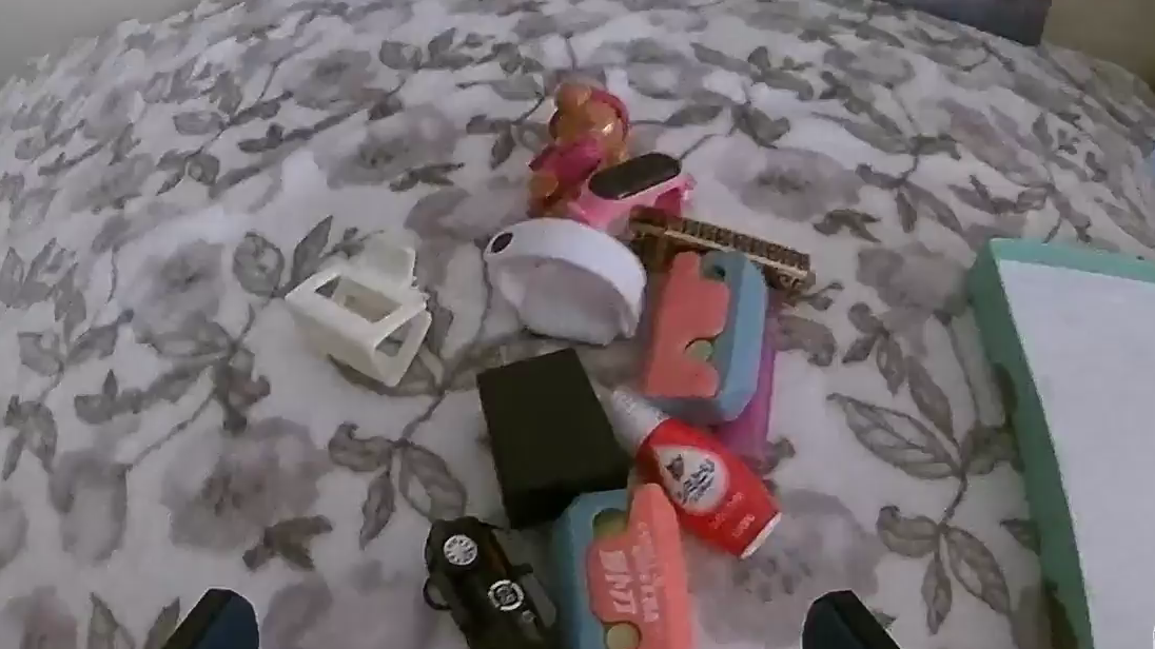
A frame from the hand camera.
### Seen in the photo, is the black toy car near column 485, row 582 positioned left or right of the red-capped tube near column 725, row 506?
Left.

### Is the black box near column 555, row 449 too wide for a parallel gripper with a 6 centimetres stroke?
No.

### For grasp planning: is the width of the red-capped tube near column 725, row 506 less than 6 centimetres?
Yes.

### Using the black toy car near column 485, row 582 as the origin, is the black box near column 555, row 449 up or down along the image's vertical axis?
Up.

